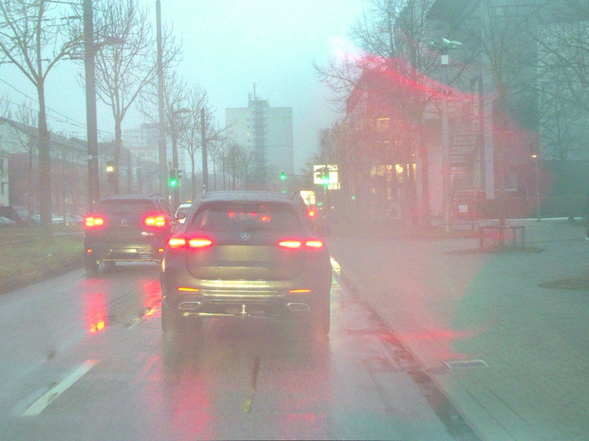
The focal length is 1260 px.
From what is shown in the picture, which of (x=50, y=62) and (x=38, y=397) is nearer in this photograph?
(x=38, y=397)

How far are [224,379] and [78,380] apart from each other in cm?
244

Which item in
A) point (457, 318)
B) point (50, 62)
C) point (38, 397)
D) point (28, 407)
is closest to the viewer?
point (28, 407)

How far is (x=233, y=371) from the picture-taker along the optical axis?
12811 millimetres

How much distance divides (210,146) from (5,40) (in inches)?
796

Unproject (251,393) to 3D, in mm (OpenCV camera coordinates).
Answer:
(-432, 1743, 12786)

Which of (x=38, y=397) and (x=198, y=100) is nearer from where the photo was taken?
(x=38, y=397)

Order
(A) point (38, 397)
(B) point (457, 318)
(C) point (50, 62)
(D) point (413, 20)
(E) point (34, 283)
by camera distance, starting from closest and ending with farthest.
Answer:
(A) point (38, 397), (B) point (457, 318), (E) point (34, 283), (C) point (50, 62), (D) point (413, 20)

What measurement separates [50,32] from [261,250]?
843 inches

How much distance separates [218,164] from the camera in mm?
12956

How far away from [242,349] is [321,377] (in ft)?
2.79

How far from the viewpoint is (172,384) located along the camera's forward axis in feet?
42.2

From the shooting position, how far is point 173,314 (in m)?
12.9

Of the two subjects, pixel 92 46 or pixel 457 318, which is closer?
pixel 457 318

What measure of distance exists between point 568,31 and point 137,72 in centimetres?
2805

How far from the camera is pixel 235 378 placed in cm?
1277

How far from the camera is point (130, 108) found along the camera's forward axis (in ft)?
150

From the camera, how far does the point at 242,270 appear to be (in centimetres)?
1289

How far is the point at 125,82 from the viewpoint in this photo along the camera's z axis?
149ft

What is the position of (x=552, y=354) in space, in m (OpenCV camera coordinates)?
(2.42, 1.25, 11.83)

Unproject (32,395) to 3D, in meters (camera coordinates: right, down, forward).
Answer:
(-1.94, 1.29, 9.33)

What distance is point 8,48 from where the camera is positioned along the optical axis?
106 feet

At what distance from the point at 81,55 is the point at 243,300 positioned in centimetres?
2220
